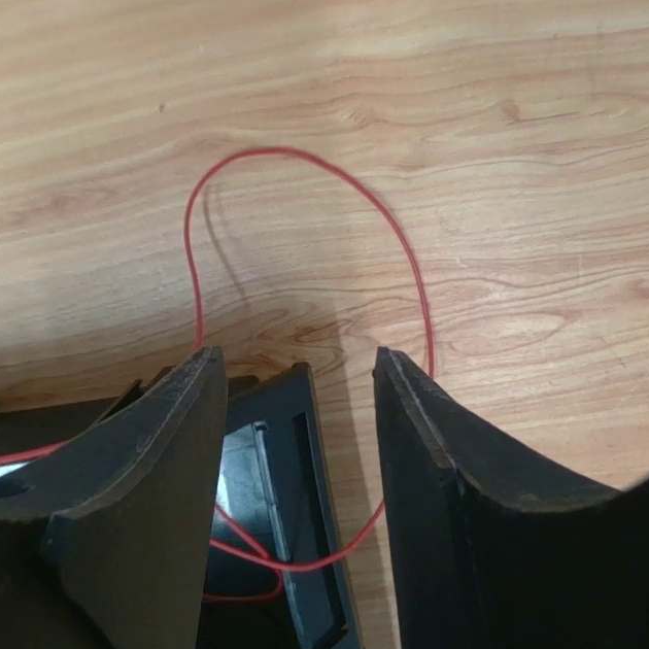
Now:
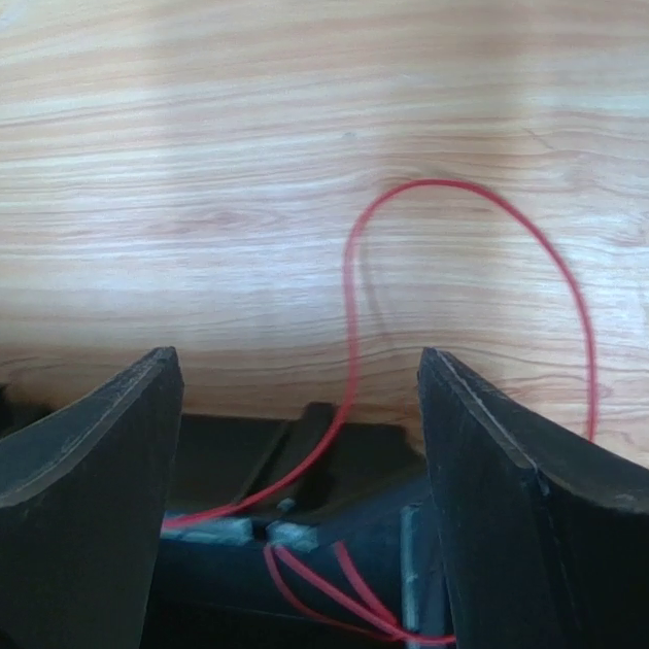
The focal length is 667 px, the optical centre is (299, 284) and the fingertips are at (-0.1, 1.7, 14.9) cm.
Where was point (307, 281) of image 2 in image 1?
[145, 250]
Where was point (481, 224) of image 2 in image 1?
[291, 169]
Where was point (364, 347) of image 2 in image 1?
[206, 305]
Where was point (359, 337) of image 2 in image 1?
[200, 295]
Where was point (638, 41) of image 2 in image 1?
out of view
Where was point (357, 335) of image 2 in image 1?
[199, 294]
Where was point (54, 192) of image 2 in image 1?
out of view
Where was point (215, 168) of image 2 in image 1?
[43, 156]
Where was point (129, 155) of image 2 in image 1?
out of view
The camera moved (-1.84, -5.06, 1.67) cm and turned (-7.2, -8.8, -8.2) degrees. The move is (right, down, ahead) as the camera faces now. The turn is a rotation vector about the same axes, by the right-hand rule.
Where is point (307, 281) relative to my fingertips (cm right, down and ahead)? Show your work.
Match in image 1: (145, 250)
Lens distortion: small
With the camera's turn undone = (145, 250) rotated by (7.2, 8.8, 8.2) degrees = (261, 152)
Parallax in y = 152 − 281 = -129 px
Pixels from centre = 152 − 284 = -132 px
Depth = (focal length × move down − pixels from centre × move ahead) ÷ parallax = (667 × (-5.06) − (-132) × 1.67) ÷ (-129) = (-3375.02 − (-220.44)) ÷ (-129) = -3154.58 ÷ (-129) = 24.5 cm
Right of the camera = (x − centre x) × depth ÷ focal length = (307 − 299) × 24.5 ÷ 667 = 0.3 cm
Down from the camera = (y − centre y) × depth ÷ focal length = (281 − 284) × 24.5 ÷ 667 = -0.1 cm
Offset = (right, down, depth) − fingertips = (0.3, -0.1, 24.5) − (-0.1, 1.7, 14.9) = (0.4, -1.8, 9.6) cm
Is that point where the fingertips would close? no
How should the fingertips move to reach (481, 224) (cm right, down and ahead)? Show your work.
Match in image 1: (291, 169)
Lens distortion: small
With the camera's turn undone = (291, 169) rotated by (7.2, 8.8, 8.2) degrees = (419, 86)
Parallax in y = 86 − 224 = -138 px
Pixels from centre = 86 − 284 = -198 px
Depth = (focal length × move down − pixels from centre × move ahead) ÷ parallax = (667 × (-5.06) − (-198) × 1.67) ÷ (-138) = (-3375.02 − (-330.66)) ÷ (-138) = -3044.36 ÷ (-138) = 22.1 cm
Right of the camera = (x − centre x) × depth ÷ focal length = (481 − 299) × 22.1 ÷ 667 = 6.0 cm
Down from the camera = (y − centre y) × depth ÷ focal length = (224 − 284) × 22.1 ÷ 667 = -2.0 cm
Offset = (right, down, depth) − fingertips = (6.0, -2.0, 22.1) − (-0.1, 1.7, 14.9) = (6.1, -3.7, 7.2) cm
Is that point where the fingertips would close? no
